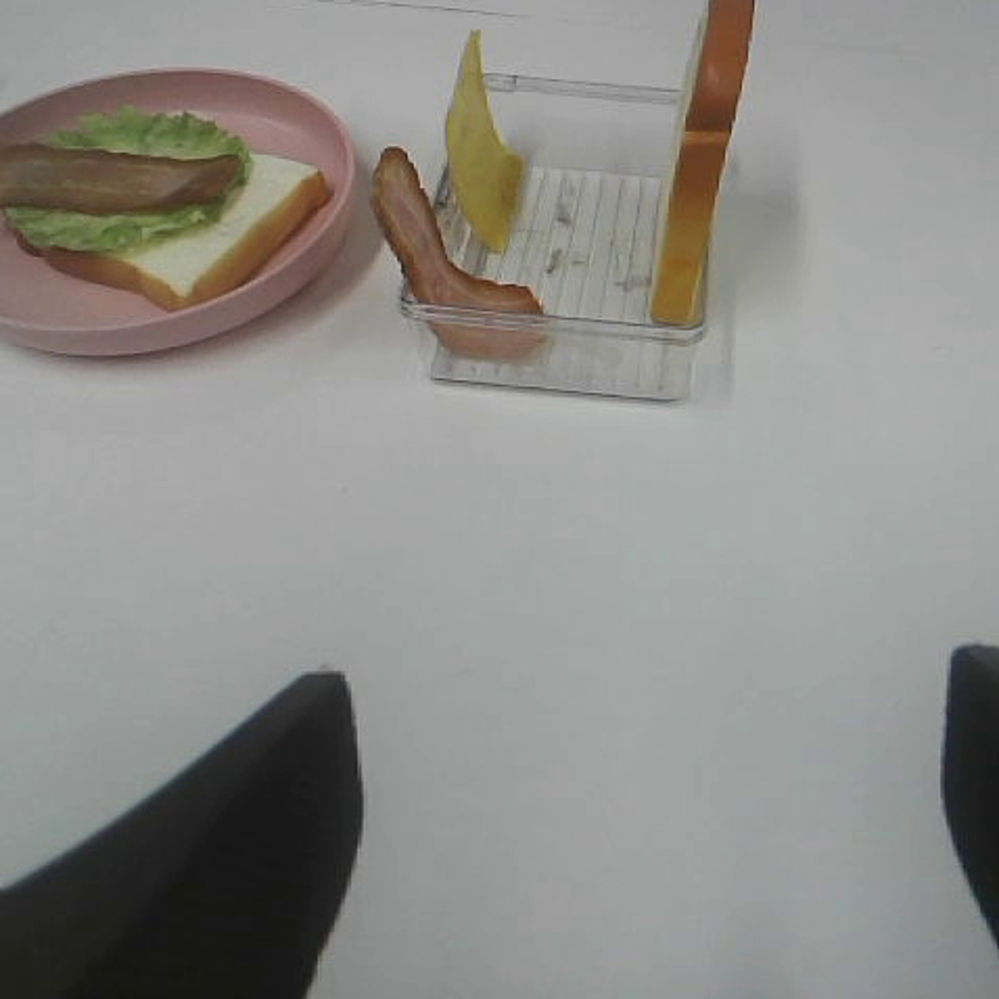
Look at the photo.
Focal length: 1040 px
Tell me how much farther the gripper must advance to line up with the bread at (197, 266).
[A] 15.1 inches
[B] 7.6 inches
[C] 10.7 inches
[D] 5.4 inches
A
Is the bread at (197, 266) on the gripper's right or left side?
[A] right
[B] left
B
